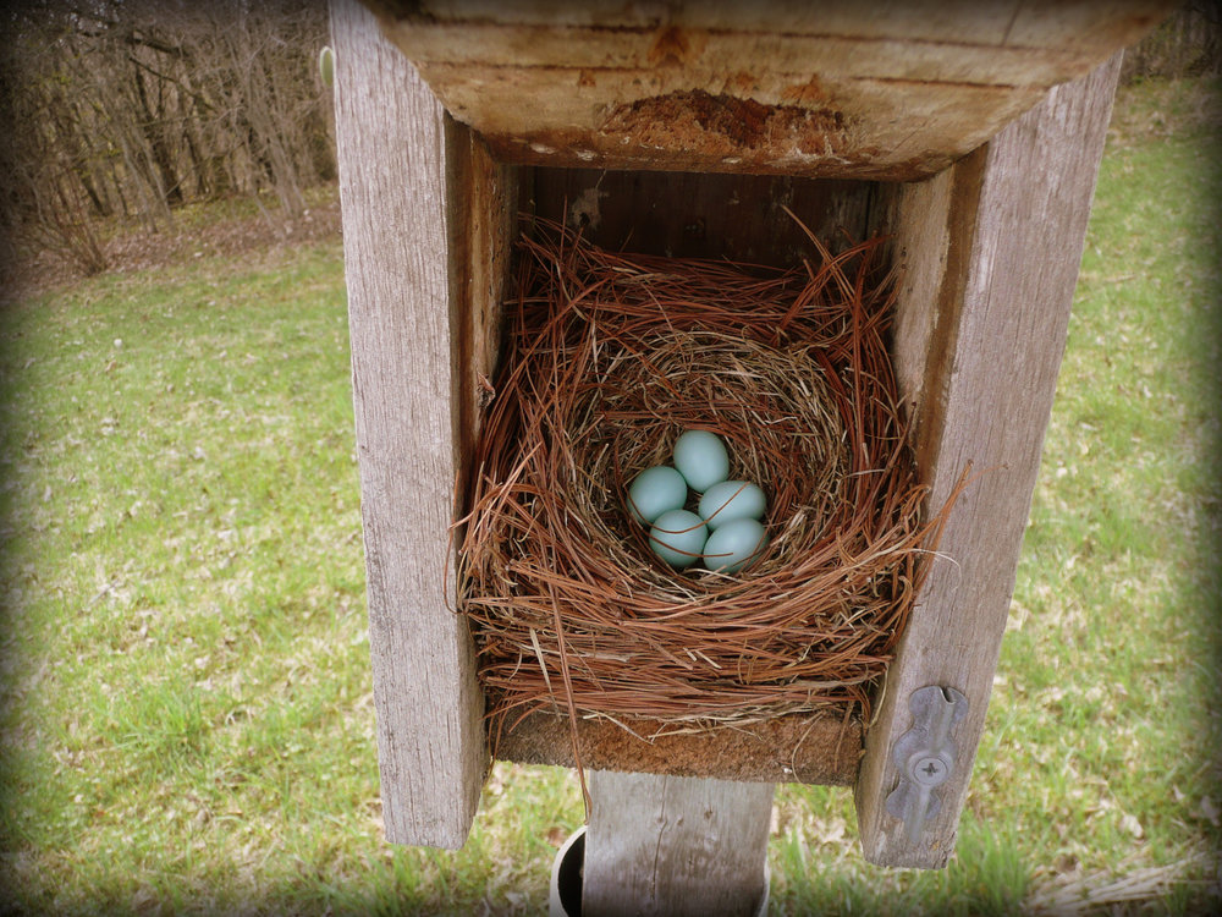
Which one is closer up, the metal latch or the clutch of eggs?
the metal latch
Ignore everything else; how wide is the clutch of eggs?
4.2 cm
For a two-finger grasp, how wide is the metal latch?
1.6 cm
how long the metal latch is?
4.1 cm
